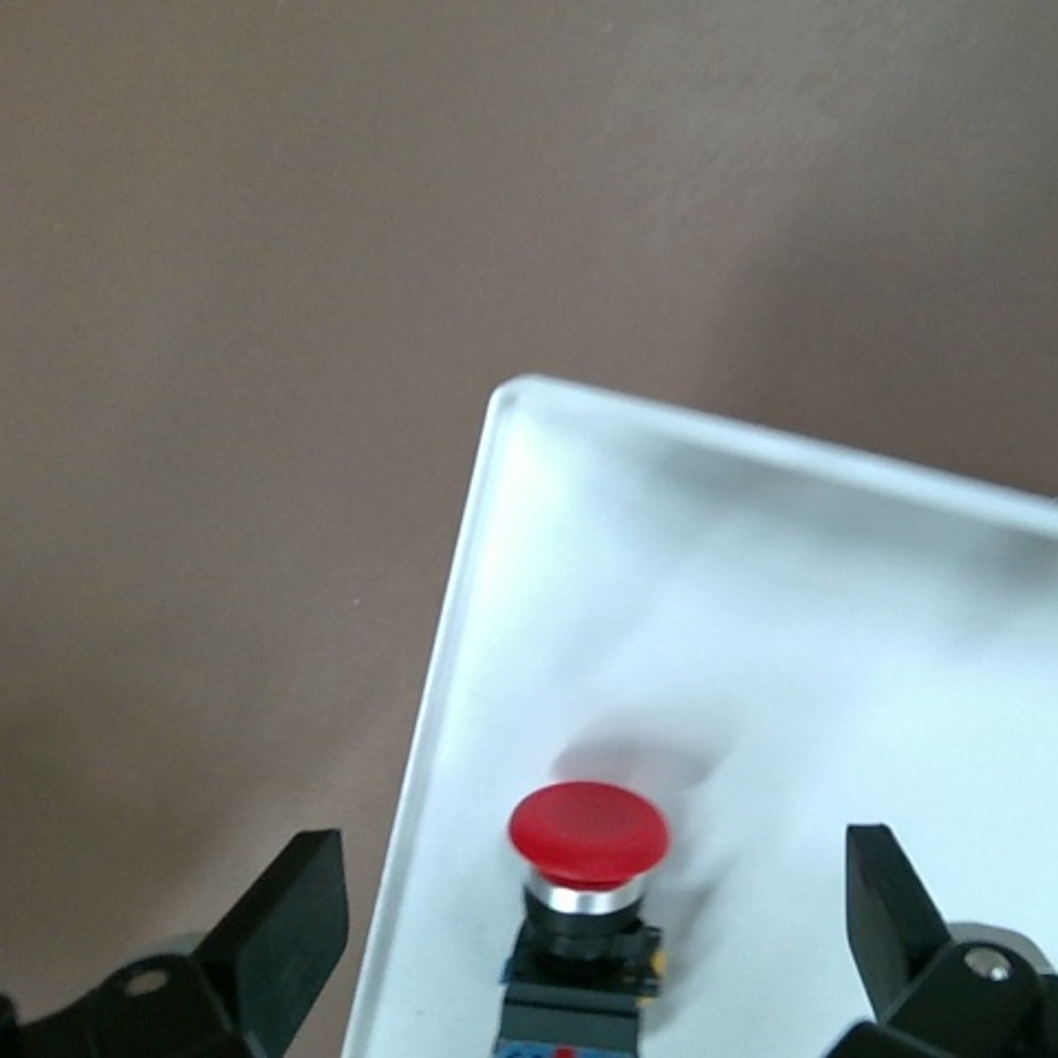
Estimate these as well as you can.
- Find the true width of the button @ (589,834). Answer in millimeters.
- ~37 millimeters
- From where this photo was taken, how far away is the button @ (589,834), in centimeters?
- ~20.2 centimeters
